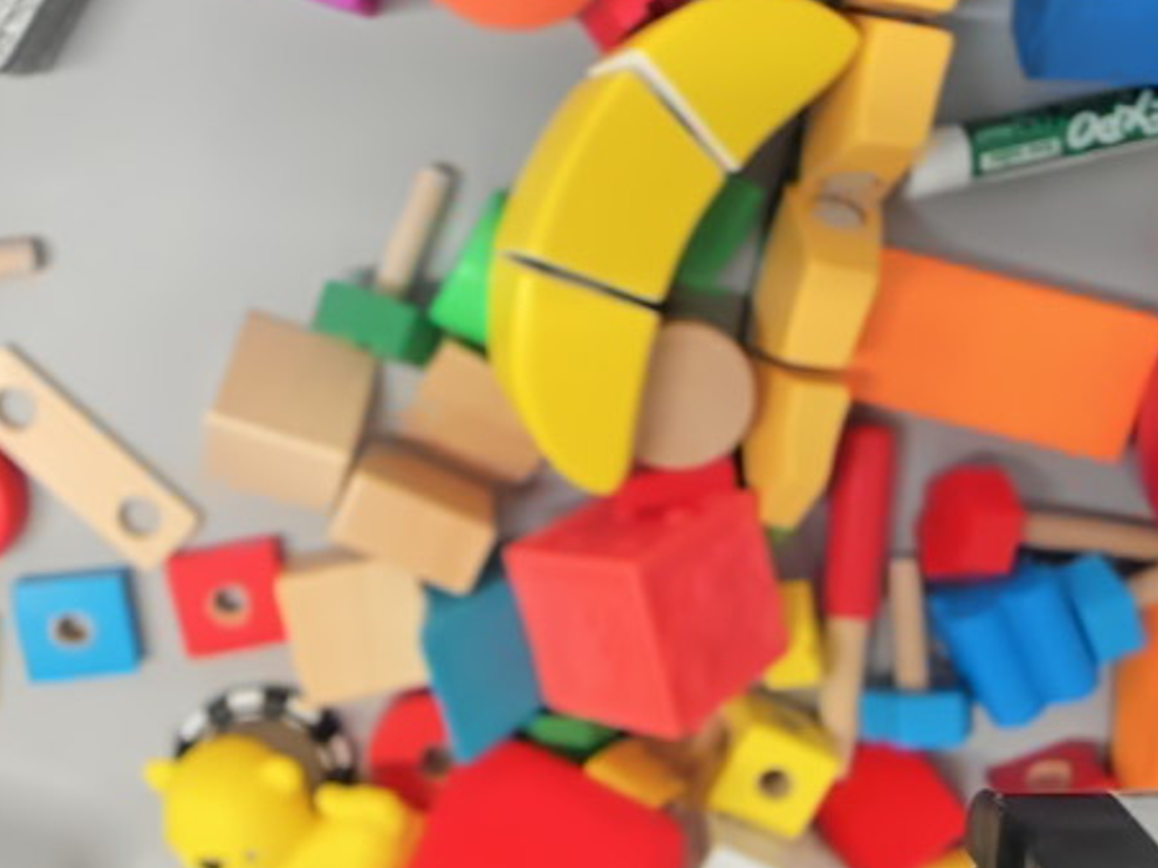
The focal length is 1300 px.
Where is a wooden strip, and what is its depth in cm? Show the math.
Position in the image: (78, 455)
Endpoints: (49, 488), (103, 426)
Size in the image = sqrt((103 - 49)^2 + (488 - 426)^2) = 82 px
Actual size: about 2.7 cm
Depth = focal length * actual size / size in the image = 1300 * 2.7 / 82 = 42.8 cm
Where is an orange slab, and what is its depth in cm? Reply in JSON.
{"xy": [1005, 347], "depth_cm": 39.2}
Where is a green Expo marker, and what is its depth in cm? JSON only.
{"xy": [1100, 124], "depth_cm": 38.3}
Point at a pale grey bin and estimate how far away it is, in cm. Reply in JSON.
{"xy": [152, 116], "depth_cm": 38.9}
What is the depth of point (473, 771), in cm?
39.4
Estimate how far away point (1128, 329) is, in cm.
39.2
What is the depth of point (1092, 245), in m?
0.407
